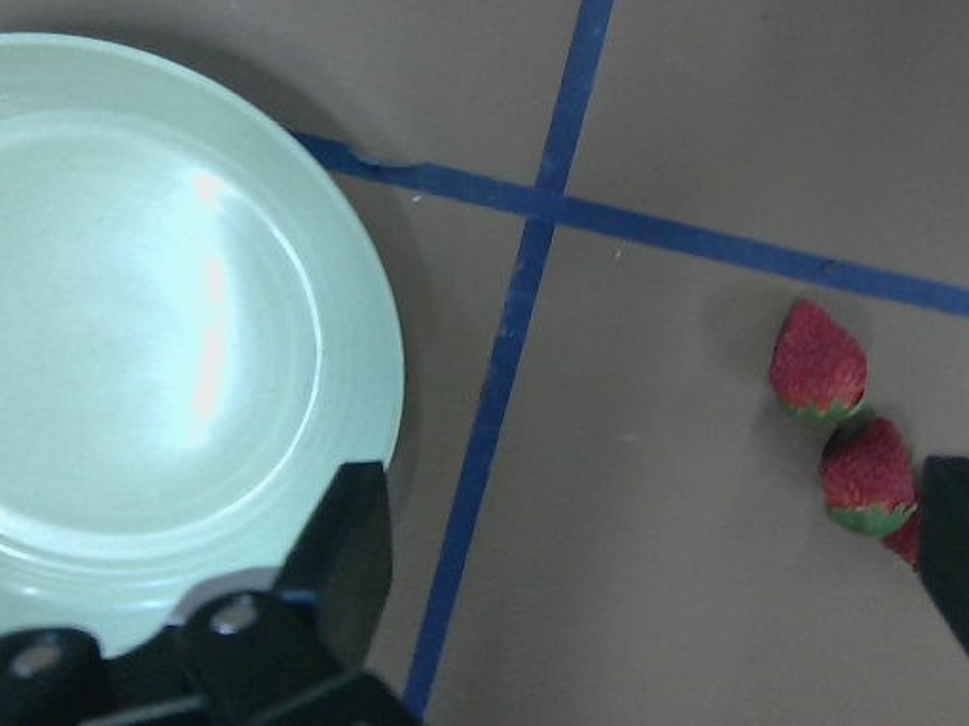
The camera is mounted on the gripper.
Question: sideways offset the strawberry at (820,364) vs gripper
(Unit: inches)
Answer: From here, 2.4 in right.

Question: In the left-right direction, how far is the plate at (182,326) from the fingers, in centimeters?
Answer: My estimate is 14.3 cm left.

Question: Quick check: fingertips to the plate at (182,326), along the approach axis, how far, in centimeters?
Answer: 12.2 cm from the fingertips.

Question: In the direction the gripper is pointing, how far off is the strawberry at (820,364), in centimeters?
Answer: 12.6 cm ahead.

